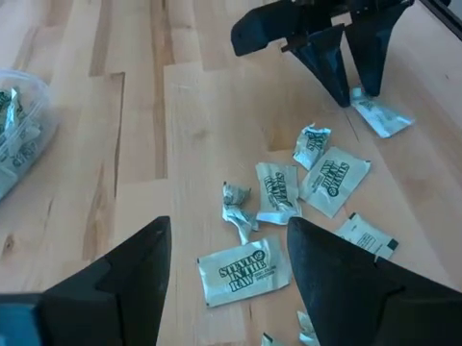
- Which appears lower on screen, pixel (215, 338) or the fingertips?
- Pixel (215, 338)
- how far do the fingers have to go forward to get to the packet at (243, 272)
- Around 77 mm
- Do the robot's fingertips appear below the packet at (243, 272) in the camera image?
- No
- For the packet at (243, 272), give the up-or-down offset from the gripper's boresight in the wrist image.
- Down 76 mm
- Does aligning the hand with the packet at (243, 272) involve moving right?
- Yes
